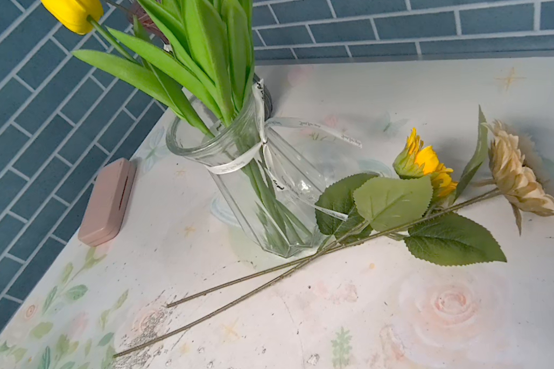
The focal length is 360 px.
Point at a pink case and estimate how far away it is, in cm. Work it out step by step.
Pixel: (109, 197)
Endpoints: (94, 245), (123, 158)
Size in the image = √((123 - 94)² + (245 - 158)²) = 92 px
Real size ≈ 15.9 cm
Depth = focal length · real size / size in the image = 360 · 15.9 / 92 = 62.2 cm
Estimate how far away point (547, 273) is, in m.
0.31
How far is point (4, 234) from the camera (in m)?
0.66
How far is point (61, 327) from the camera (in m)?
0.56
